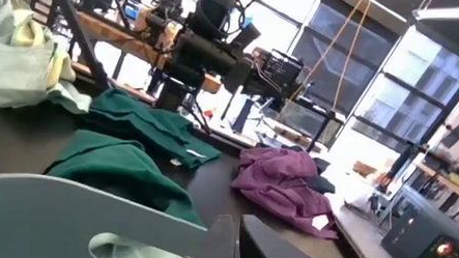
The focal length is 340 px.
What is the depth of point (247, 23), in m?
0.651
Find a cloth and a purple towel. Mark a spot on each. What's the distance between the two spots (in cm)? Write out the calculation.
Cloth: at (3, 62), depth: about 48.2 cm
Purple towel: at (276, 168), depth: about 61.1 cm
Difference across the image: about 44.4 cm
Depth difference = 61.1 - 48.2 = 12.9 cm
Total distance = sqrt(difference across the image^2 + depth difference^2) = sqrt(44.4^2 + 12.9^2) = 46.2 cm
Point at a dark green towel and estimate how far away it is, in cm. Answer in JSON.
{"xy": [105, 162], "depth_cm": 28.6}
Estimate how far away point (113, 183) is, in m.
0.293
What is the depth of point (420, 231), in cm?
312.6
